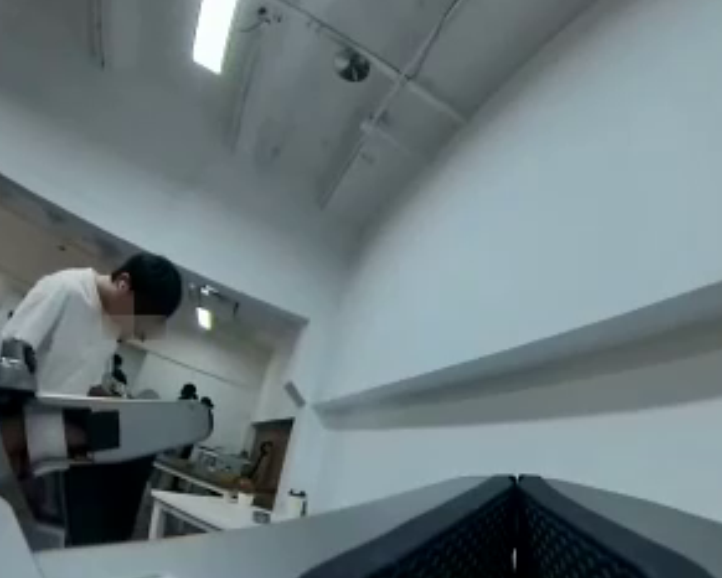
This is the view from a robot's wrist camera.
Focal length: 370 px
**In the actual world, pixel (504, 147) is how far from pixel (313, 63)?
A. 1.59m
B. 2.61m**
A. 1.59m

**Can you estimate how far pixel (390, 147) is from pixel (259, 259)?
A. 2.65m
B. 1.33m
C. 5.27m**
B. 1.33m

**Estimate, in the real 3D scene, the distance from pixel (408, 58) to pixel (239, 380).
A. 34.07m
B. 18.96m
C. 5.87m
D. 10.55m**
C. 5.87m

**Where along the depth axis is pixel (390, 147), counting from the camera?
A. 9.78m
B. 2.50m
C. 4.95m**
B. 2.50m

